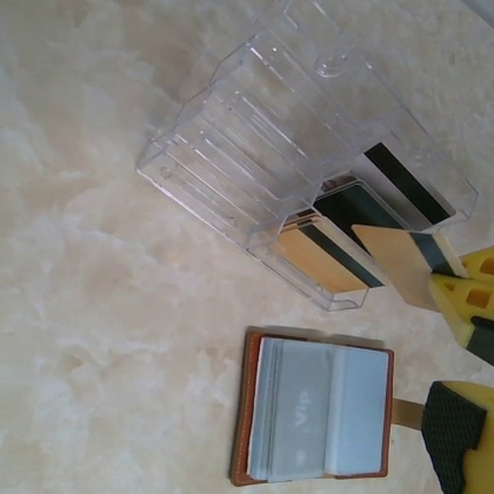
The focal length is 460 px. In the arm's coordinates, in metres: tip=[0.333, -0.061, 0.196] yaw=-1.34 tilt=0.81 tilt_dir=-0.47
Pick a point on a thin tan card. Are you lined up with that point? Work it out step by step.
Thin tan card: at (396, 256)
Where the gripper would land if lowered vertically: (4, 333)
Gap right in the image ≈ 0.191 m
Gap up in the image ≈ 0.042 m
Image right, in the arm's axes = (cos(yaw), sin(yaw)) = (cos(-1.34), sin(-1.34)) = (0.229, -0.973)
Image up, in the arm's axes = (-sin(yaw), cos(yaw)) = (0.973, 0.229)
Move = gap right × image right + gap up × image up = 0.191 × (0.229, -0.973) + 0.042 × (0.973, 0.229) = (0.085, -0.176) m
Goal = tip + move = (0.333, -0.061) + (0.085, -0.176) = (0.418, -0.237) m
Distance to move = √(0.085² + (-0.176)²) = 0.195 m
Lined up (within 0.02 m)? 0.195 ≥ 0.02, so no
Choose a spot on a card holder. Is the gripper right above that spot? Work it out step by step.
Card holder: at (296, 146)
Where the gripper would land if lowered vertically: (4, 333)
Gap right in the image ≈ 0.213 m
Gap up in the image ≈ 0.139 m
Image right, in the arm's axes = (cos(yaw), sin(yaw)) = (cos(-1.34), sin(-1.34)) = (0.229, -0.973)
Image up, in the arm's axes = (-sin(yaw), cos(yaw)) = (0.973, 0.229)
Move = gap right × image right + gap up × image up = 0.213 × (0.229, -0.973) + 0.139 × (0.973, 0.229) = (0.184, -0.175) m
Goal = tip + move = (0.333, -0.061) + (0.184, -0.175) = (0.517, -0.236) m
Distance to move = √(0.184² + (-0.175)²) = 0.254 m
Lined up (within 0.02 m)? 0.254 ≥ 0.02, so no
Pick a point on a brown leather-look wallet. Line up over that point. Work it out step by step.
Brown leather-look wallet: at (314, 422)
Where the gripper would land if lowered vertically: (4, 333)
Gap right in the image ≈ 0.218 m
Gap up in the image ≈ -0.074 m
Image right, in the arm's axes = (cos(yaw), sin(yaw)) = (cos(-1.34), sin(-1.34)) = (0.229, -0.973)
Image up, in the arm's axes = (-sin(yaw), cos(yaw)) = (0.973, 0.229)
Move = gap right × image right + gap up × image up = 0.218 × (0.229, -0.973) + (-0.074) × (0.973, 0.229) = (-0.022, -0.229) m
Goal = tip + move = (0.333, -0.061) + (-0.022, -0.229) = (0.311, -0.290) m
Distance to move = √((-0.022)² + (-0.229)²) = 0.230 m
Lined up before the move (within 0.02 m)? 0.230 ≥ 0.02, so no
